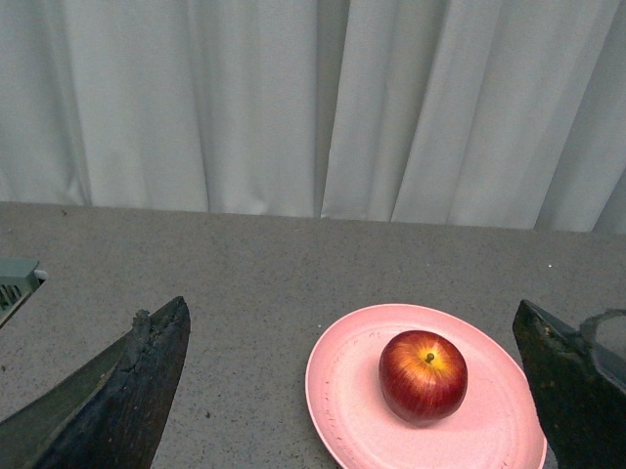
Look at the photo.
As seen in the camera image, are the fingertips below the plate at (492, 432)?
No.

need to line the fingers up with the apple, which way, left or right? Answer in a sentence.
The apple lies to the gripper's right.

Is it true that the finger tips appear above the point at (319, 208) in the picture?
No.

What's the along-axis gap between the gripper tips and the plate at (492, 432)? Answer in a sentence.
The along-axis distance from the fingertips to the plate works out to 14.7 cm.

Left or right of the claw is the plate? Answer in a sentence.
In the photo, the plate is found to the right of the gripper.

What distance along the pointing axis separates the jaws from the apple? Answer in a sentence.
Depth-wise, along the approach, the apple lies in front of the fingers by 15.9 cm.

